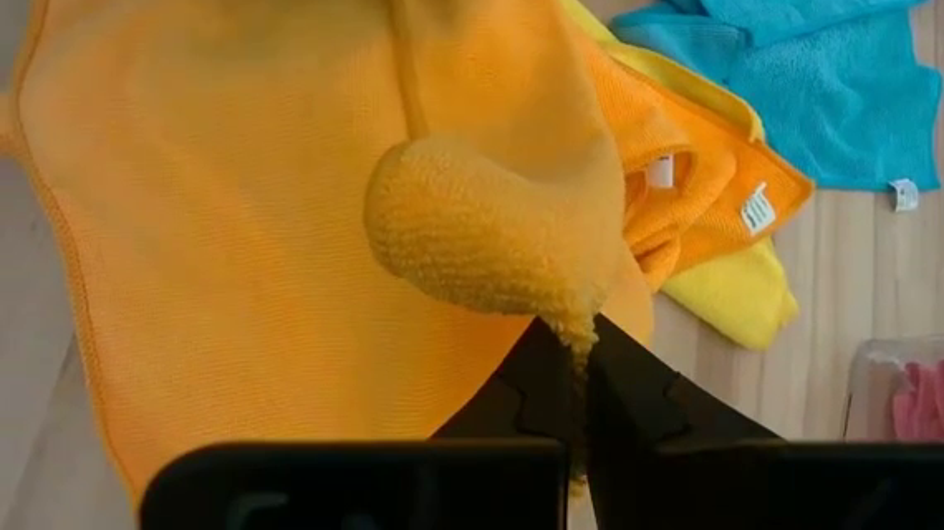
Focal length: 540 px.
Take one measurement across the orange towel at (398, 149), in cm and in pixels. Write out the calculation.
True size ~ 28.8 cm
Edge pixels: (54, 223), (668, 92)
Size in the image = sqrt((668 - 54)**2 + (223 - 92)**2) = 628 px
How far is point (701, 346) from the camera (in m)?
0.316
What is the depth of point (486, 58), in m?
0.218
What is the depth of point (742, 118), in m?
0.304
